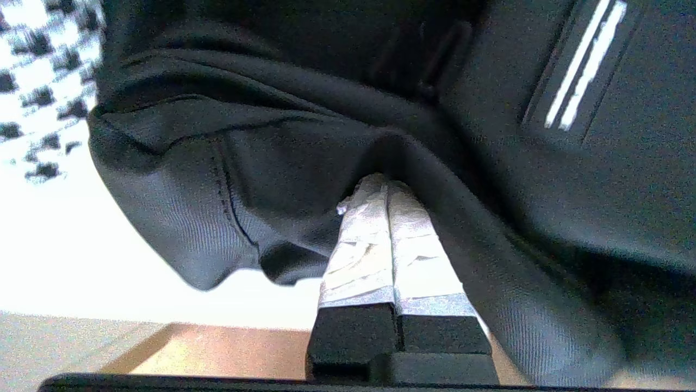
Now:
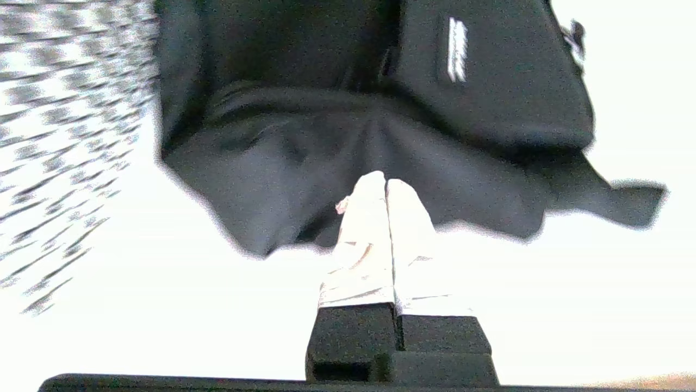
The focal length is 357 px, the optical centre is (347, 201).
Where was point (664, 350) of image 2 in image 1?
out of view
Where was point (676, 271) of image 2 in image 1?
out of view
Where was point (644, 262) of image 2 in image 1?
out of view
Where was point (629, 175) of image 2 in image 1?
out of view
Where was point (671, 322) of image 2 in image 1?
out of view
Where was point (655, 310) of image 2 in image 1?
out of view
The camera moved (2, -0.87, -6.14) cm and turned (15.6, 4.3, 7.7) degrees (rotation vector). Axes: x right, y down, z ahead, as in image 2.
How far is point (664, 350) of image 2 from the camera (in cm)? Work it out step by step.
In image 1: out of view, so can't triangulate
Depth ≈ 26.3 cm
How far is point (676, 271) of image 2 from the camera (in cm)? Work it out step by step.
In image 1: out of view, so can't triangulate
Depth ≈ 28.3 cm
